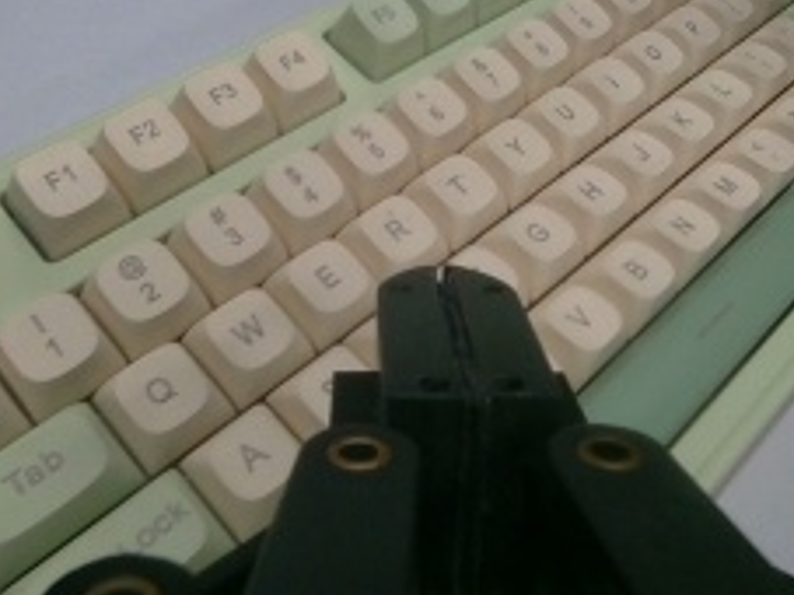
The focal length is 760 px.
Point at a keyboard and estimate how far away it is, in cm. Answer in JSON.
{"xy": [610, 113], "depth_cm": 18.6}
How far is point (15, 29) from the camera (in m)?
0.22
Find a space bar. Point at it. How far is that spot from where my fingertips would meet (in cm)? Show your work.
Where the fingertips would meet: at (425, 338), depth ≈ 11.4 cm
Space bar: at (666, 372), depth ≈ 14.7 cm
Ahead = object depth - fingertip depth = 14.7 - 11.4 = 3.3 cm
Right of the fingertips ≈ 5.0 cm
Down from the fingertips ≈ 0.9 cm
Straight-line distance = √(ahead² + right² + down²) = √(3.3² + 5.0² + 0.9²) = 6.1 cm
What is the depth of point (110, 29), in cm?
22.6
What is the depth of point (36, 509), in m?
0.12
